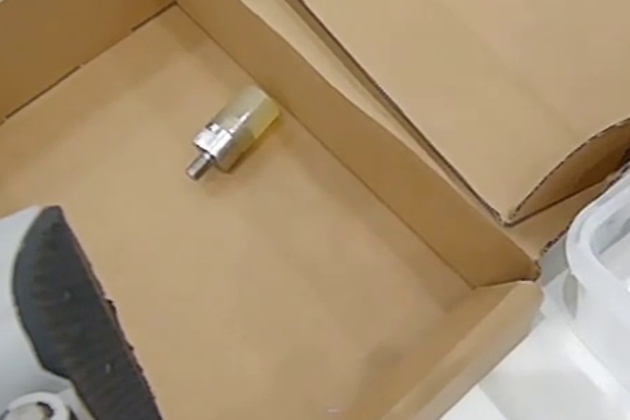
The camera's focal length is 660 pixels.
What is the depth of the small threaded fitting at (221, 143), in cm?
35.9
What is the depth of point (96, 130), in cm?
39.0
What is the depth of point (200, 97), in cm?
39.4
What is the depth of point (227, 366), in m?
0.320
